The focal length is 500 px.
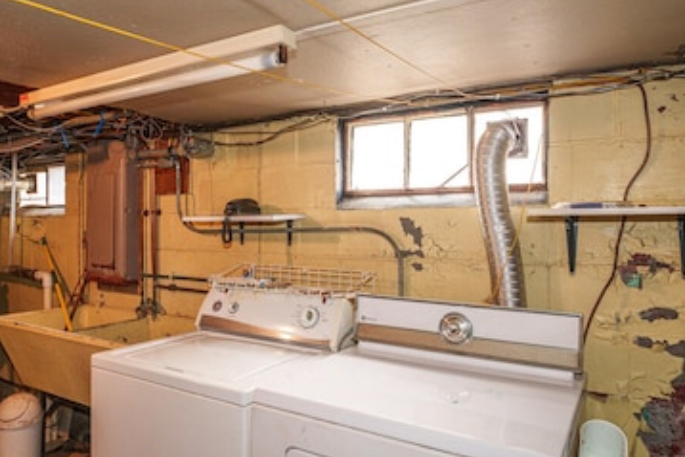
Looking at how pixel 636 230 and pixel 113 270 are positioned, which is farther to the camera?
pixel 113 270

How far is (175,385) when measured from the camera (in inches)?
64.8

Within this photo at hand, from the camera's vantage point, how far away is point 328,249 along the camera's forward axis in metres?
2.64

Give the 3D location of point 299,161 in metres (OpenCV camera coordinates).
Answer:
(-0.26, -0.37, 2.74)

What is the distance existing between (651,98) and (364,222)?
1.26 m

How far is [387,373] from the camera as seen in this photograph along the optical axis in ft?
5.69

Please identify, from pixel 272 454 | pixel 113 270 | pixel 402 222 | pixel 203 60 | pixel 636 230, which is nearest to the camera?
pixel 272 454

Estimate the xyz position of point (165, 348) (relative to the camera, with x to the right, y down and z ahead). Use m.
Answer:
(-0.75, 0.50, 1.99)

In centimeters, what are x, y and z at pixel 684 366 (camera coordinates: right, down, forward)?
(124, 51, 198)

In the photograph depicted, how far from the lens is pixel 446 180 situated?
2459mm

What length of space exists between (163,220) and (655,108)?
2.70 m

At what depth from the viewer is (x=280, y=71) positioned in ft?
6.46

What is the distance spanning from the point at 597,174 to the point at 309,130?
4.54ft

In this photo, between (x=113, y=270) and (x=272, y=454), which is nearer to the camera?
(x=272, y=454)

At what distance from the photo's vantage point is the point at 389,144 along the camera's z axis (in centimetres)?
262

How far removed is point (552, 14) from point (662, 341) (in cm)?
129

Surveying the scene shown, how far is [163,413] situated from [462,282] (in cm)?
139

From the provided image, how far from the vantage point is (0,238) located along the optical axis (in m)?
4.28

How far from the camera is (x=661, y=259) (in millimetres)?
2010

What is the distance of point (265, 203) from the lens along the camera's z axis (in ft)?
9.35

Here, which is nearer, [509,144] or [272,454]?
[272,454]

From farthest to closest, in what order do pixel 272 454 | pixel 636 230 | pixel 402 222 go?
pixel 402 222
pixel 636 230
pixel 272 454

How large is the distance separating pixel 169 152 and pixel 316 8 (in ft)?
6.33
